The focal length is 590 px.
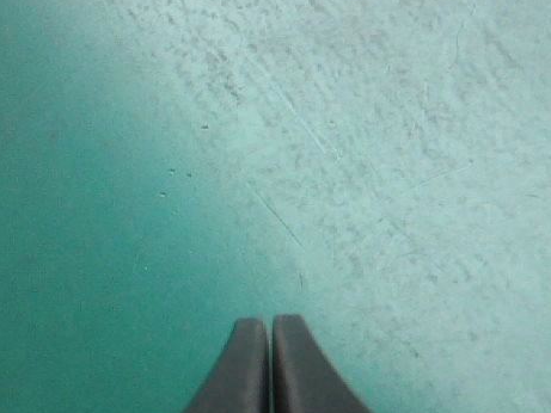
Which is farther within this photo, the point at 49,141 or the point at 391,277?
the point at 49,141

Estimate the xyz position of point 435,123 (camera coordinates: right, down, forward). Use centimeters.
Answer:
(8.0, -4.1, 29.7)

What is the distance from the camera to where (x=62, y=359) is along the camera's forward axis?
29.9cm

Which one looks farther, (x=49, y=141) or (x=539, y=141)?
(x=49, y=141)

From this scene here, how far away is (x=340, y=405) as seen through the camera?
3.28 inches

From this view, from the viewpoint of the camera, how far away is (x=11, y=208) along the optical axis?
1.090ft

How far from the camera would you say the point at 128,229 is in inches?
12.34

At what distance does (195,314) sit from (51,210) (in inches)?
4.12

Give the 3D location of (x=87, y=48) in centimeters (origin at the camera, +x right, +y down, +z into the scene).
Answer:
(-11.3, -9.6, 35.5)

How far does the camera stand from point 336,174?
299 millimetres

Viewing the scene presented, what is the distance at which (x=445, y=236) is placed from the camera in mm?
279

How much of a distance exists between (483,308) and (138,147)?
19.6cm

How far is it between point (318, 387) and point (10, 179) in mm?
300

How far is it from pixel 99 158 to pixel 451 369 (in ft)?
0.70

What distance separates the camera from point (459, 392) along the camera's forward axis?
0.845 ft

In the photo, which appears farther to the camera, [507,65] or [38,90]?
[38,90]

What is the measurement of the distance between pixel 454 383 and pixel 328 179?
4.38 inches

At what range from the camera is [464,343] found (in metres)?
0.26

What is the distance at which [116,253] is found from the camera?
0.31 meters

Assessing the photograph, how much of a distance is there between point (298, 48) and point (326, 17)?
0.078ft

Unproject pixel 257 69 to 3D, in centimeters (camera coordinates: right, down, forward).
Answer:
(-1.0, -7.6, 32.7)
